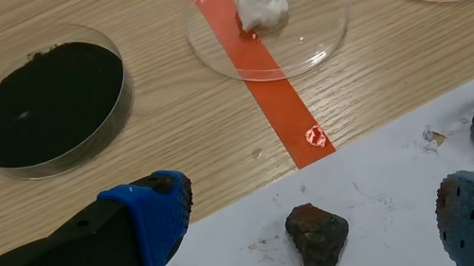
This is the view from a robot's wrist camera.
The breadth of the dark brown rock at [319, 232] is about 2.4 centimeters.
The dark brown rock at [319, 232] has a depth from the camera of 14.3 centimeters.
